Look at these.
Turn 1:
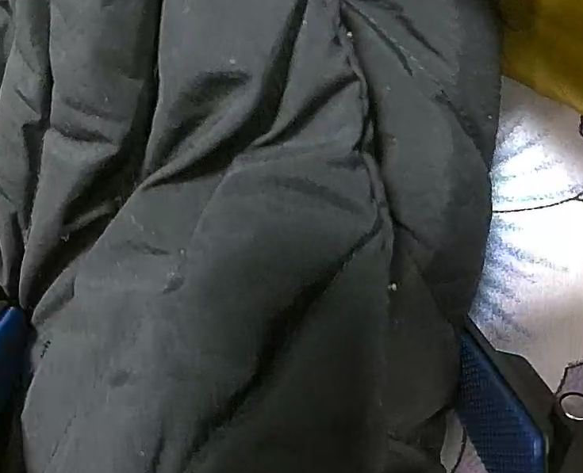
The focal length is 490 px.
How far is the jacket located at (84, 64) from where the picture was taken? Around 91mm.
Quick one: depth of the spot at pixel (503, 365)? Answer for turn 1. It's about 95mm away.
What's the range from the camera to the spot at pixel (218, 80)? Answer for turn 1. Its depth is about 86mm.
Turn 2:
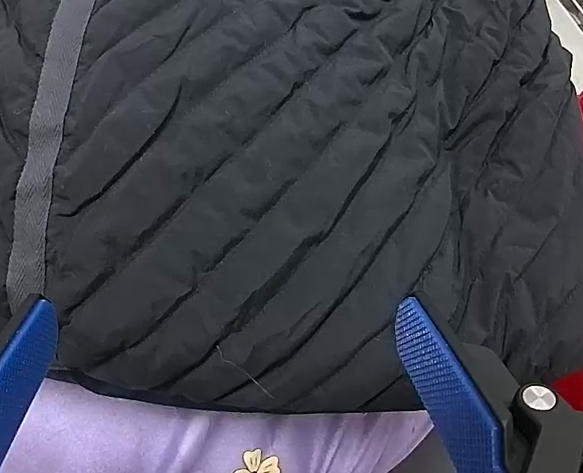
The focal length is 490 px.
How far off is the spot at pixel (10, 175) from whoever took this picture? Approximately 206mm.
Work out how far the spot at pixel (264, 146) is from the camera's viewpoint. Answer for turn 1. Roughly 88mm.
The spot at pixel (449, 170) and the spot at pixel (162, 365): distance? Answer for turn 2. Approximately 166mm.
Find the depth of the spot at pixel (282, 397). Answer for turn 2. About 216mm.
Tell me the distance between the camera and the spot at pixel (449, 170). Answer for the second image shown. The spot at pixel (449, 170) sits about 237mm away.
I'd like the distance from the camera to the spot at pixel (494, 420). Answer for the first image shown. Looks like 91mm.
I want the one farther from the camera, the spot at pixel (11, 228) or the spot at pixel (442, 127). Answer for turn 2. The spot at pixel (442, 127), I'd say.
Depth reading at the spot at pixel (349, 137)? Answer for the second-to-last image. I'd estimate 86mm.
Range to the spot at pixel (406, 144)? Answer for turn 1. That's 91mm.
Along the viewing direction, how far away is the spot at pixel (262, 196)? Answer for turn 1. 83mm from the camera.
